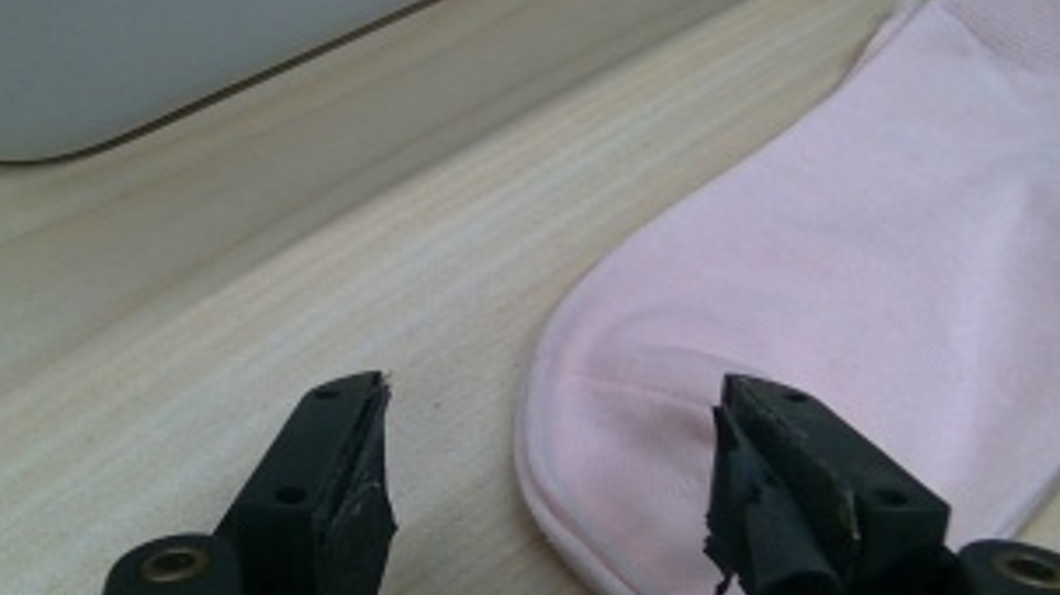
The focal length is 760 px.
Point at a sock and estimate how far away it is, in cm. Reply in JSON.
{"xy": [942, 264], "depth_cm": 14.5}
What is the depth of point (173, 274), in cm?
14.0
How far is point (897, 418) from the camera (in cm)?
12.0
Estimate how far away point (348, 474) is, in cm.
8.1
